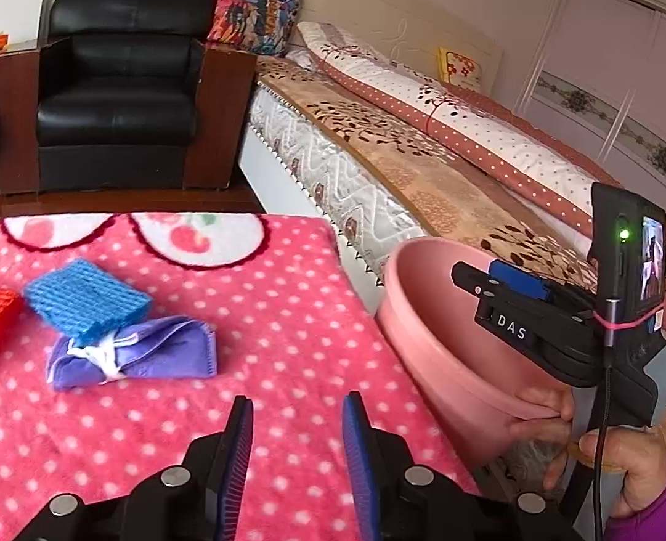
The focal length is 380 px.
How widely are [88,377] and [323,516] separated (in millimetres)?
148

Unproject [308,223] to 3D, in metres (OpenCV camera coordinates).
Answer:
(-0.023, -0.045, 0.368)

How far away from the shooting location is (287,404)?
21.7 centimetres

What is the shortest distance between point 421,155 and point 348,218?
0.204 m

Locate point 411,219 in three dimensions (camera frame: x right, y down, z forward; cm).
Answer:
(13.3, -8.7, 63.2)

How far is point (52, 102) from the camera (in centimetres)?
89.6

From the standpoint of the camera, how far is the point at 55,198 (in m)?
1.072

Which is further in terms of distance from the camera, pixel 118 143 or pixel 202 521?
pixel 118 143

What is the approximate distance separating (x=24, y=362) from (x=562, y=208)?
0.790m

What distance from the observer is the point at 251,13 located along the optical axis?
4.458 feet

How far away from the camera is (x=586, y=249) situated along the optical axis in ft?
1.955

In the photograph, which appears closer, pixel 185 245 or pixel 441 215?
pixel 185 245

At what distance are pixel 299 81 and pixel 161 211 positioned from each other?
63.8cm

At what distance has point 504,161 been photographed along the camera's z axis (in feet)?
2.373

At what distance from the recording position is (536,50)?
2368 mm

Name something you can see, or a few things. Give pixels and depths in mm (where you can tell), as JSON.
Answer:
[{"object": "black armchair", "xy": [120, 93], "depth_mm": 1048}, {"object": "purple packet", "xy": [148, 355], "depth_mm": 186}, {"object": "blue foam net", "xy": [86, 299]}, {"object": "pink dotted tablecloth", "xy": [283, 321], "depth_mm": 272}]

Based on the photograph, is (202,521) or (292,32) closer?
(202,521)

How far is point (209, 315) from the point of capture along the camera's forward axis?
0.830 feet
